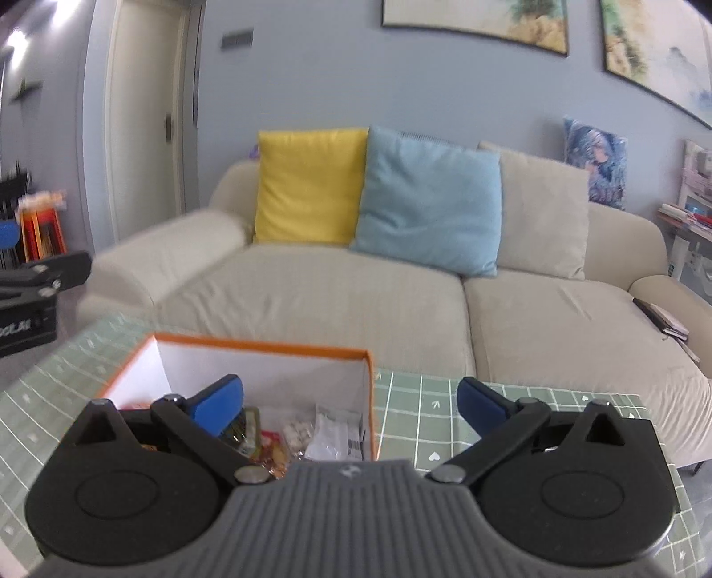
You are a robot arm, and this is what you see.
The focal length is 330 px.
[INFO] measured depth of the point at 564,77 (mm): 942
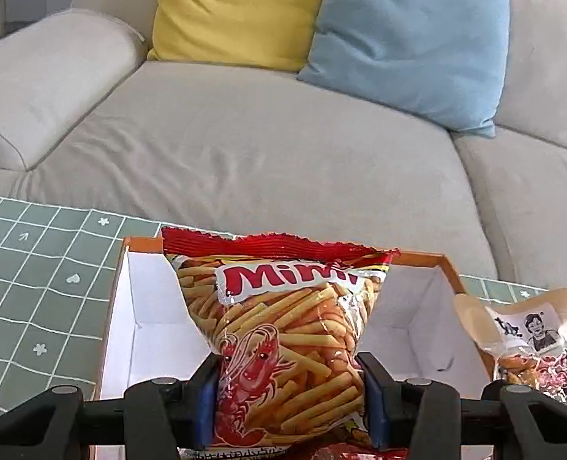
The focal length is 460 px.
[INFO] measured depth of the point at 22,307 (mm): 425
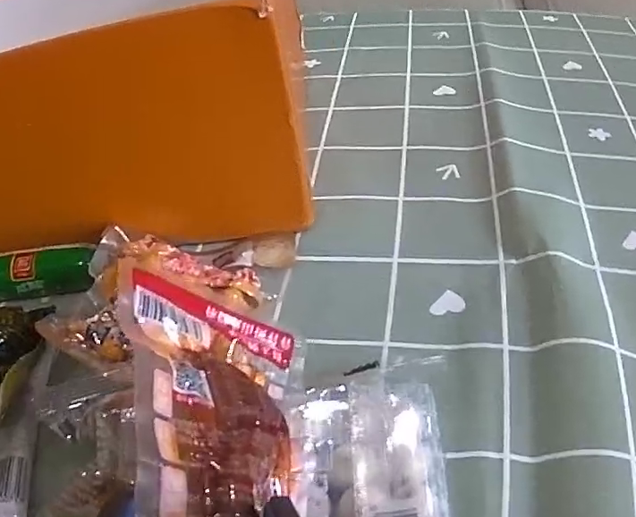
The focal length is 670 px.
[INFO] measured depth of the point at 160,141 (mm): 292
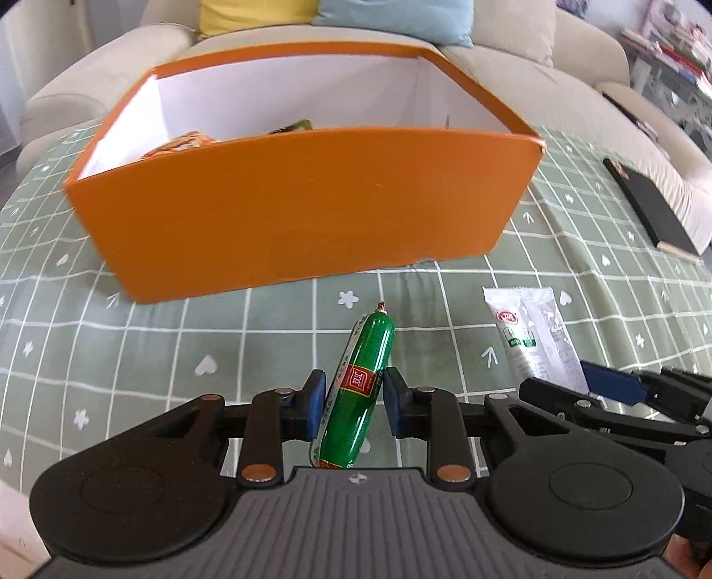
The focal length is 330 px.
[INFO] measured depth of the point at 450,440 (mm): 72
